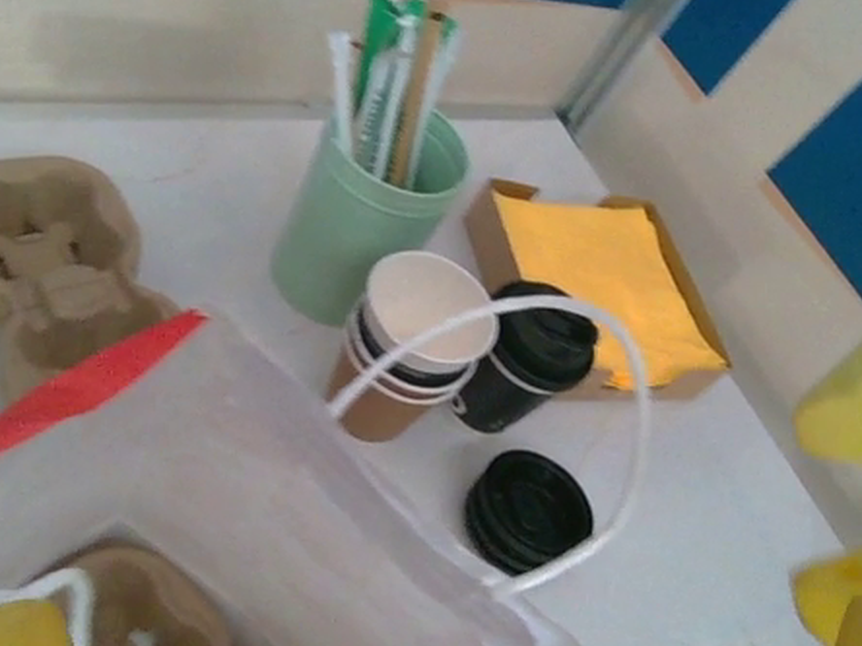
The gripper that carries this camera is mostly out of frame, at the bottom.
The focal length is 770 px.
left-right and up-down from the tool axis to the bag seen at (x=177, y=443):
5 inches to the left; 4 inches down
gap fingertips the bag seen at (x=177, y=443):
11 inches
